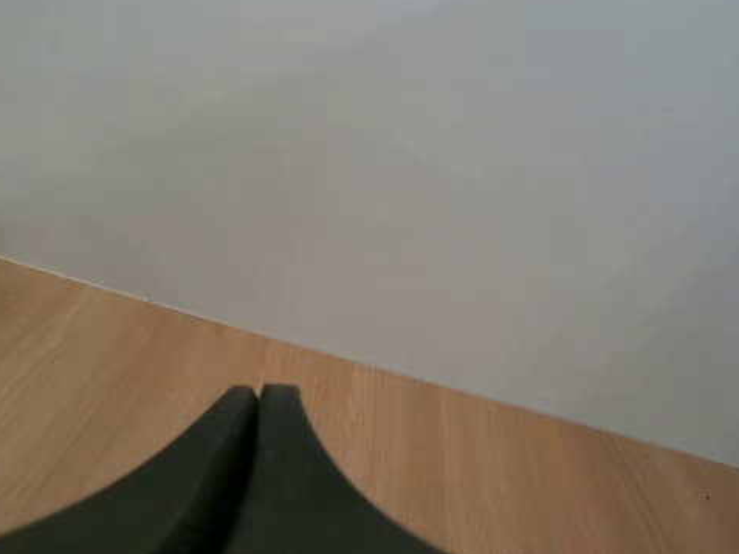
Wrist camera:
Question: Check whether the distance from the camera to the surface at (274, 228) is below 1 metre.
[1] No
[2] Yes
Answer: [2] Yes

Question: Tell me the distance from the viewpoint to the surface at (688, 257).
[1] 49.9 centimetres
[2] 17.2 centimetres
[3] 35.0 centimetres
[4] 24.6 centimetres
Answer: [1] 49.9 centimetres

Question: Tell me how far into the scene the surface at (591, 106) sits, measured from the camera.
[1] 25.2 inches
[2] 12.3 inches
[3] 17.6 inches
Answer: [3] 17.6 inches

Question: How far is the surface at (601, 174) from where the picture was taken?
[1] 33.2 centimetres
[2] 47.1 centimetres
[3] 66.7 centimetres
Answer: [2] 47.1 centimetres

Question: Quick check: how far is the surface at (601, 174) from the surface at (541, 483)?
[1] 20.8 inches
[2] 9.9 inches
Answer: [2] 9.9 inches

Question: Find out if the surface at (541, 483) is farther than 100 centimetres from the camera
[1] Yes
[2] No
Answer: [2] No

